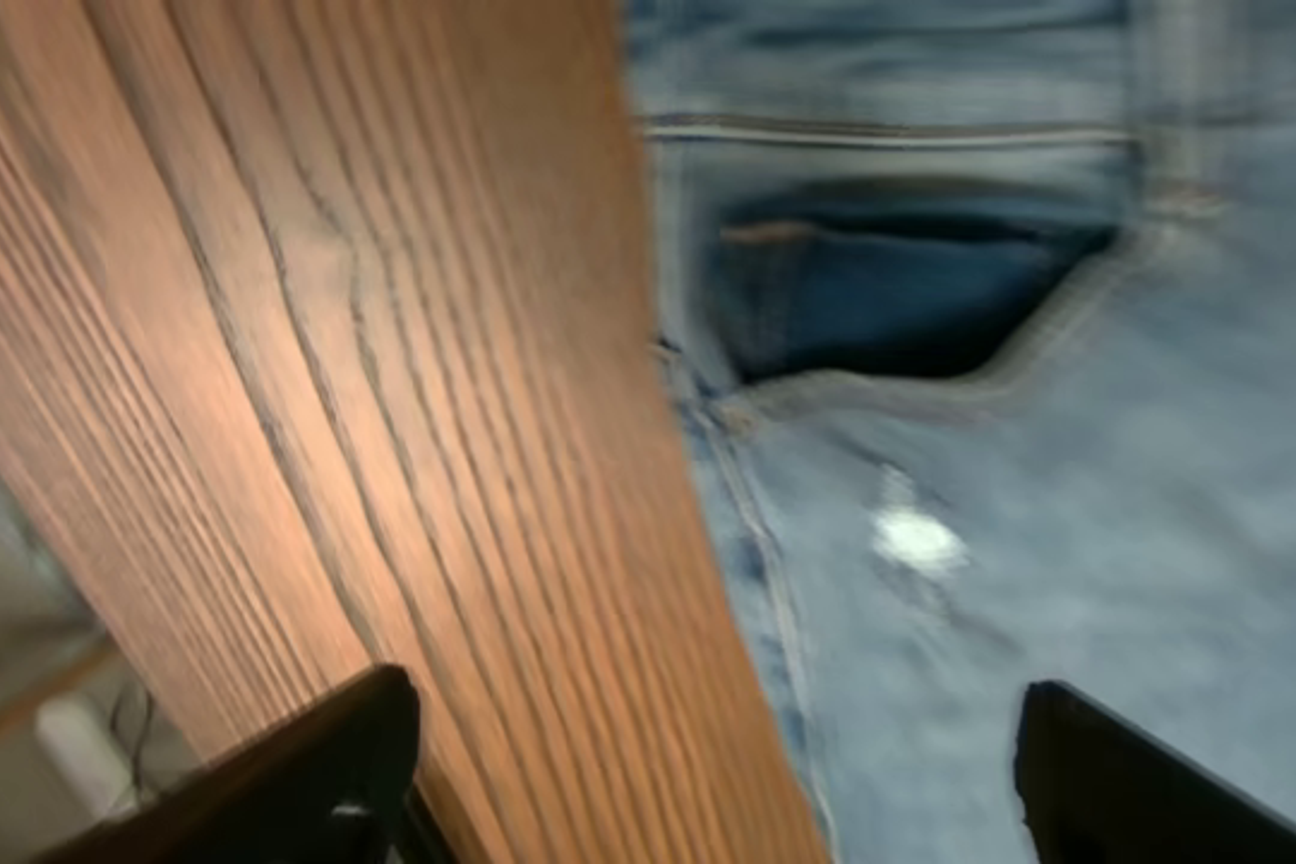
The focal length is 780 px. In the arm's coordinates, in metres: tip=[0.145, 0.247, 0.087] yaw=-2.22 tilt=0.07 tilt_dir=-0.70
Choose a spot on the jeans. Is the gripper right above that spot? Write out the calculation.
Jeans: at (1074, 231)
Going straight down, the gripper lands at: (718, 421)
Gap right in the image ≈ 0.076 m
Gap up in the image ≈ 0.045 m
Image right, in the arm's axes = (cos(yaw), sin(yaw)) = (cos(-2.22), sin(-2.22)) = (-0.605, -0.797)
Image up, in the arm's axes = (-sin(yaw), cos(yaw)) = (0.797, -0.605)
Move = gap right × image right + gap up × image up = 0.076 × (-0.605, -0.797) + 0.045 × (0.797, -0.605) = (-0.010, -0.088) m
New position = tip + move = (0.145, 0.247) + (-0.010, -0.088) = (0.135, 0.159) m
Distance to move = √((-0.010)² + (-0.088)²) = 0.089 m
Lined up (within 0.02 m)? 0.089 ≥ 0.02, so no
